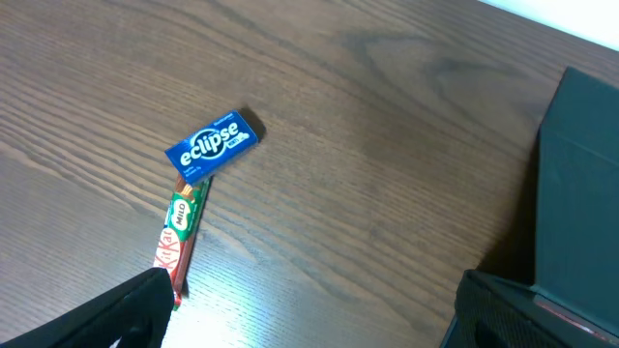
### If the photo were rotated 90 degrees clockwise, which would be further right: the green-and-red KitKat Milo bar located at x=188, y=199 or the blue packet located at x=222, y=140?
the blue packet

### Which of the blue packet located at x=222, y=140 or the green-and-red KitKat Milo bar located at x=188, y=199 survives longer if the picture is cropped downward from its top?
the green-and-red KitKat Milo bar

